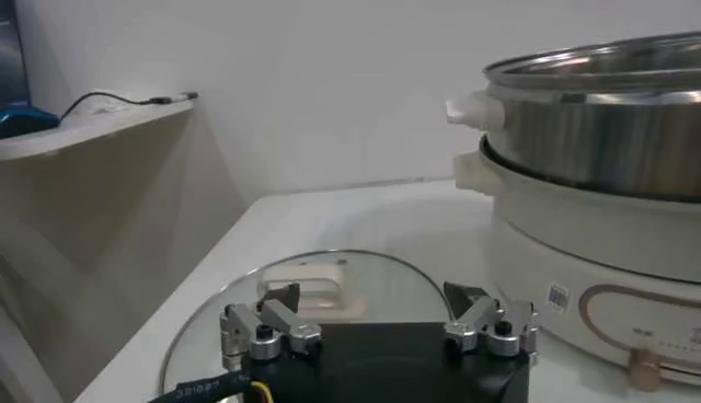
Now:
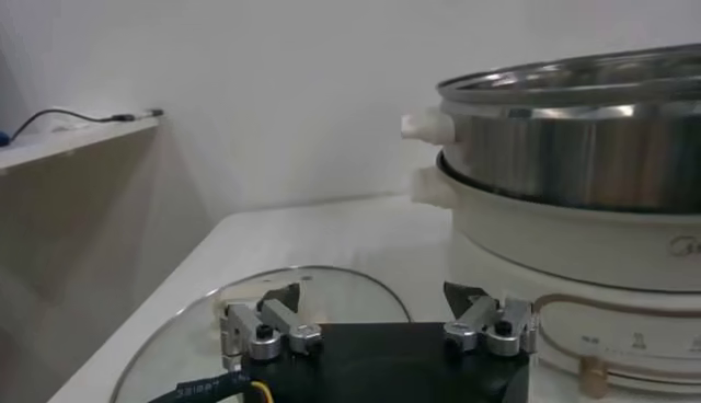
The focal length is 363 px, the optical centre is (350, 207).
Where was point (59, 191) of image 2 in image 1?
[99, 171]
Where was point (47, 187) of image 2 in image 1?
[88, 168]
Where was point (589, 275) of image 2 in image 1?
[646, 267]
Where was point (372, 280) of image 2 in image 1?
[408, 266]
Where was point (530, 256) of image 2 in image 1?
[581, 246]
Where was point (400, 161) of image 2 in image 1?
[432, 147]
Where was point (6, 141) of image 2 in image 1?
[56, 123]
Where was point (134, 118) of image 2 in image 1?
[170, 101]
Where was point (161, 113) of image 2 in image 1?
[196, 96]
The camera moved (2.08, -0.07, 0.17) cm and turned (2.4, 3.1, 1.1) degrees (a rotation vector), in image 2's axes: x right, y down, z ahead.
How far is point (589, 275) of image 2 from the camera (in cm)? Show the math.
Match in image 1: (646, 267)
Lens distortion: small
With the camera's turn undone = (646, 267) rotated by (-2.4, -3.1, -1.1) degrees = (618, 275)
Disparity in x = 618 − 589 = 29 px
Pixels from centre = 618 − 350 = 268 px
Depth = (focal length × move right − pixels from centre × move ahead) ÷ disparity = (363 × 2.08 − 268 × 0.17) ÷ 29 = (755.04 − 45.56) ÷ 29 = 709.48 ÷ 29 = 24.5 cm
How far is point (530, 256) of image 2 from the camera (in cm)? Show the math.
Match in image 1: (581, 246)
Lens distortion: small
With the camera's turn undone = (581, 246) rotated by (-2.4, -3.1, -1.1) degrees = (556, 256)
Disparity in x = 556 − 530 = 26 px
Pixels from centre = 556 − 350 = 206 px
Depth = (focal length × move right − pixels from centre × move ahead) ÷ disparity = (363 × 2.08 − 206 × 0.17) ÷ 26 = (755.04 − 35.02) ÷ 26 = 720.02 ÷ 26 = 27.7 cm
